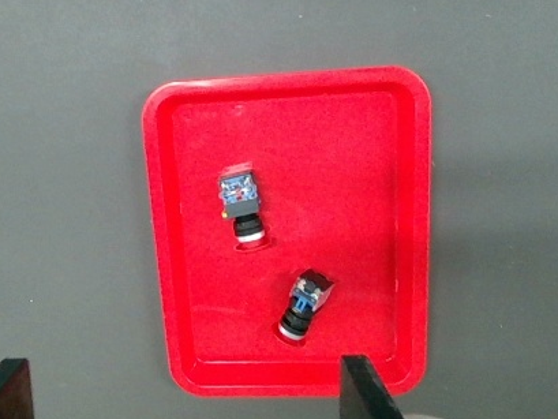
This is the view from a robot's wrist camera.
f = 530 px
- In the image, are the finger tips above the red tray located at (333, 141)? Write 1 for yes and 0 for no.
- 0
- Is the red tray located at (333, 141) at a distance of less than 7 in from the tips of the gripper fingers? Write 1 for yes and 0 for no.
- 0
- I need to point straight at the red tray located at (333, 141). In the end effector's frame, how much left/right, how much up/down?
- 4.7 in right / 3.1 in up
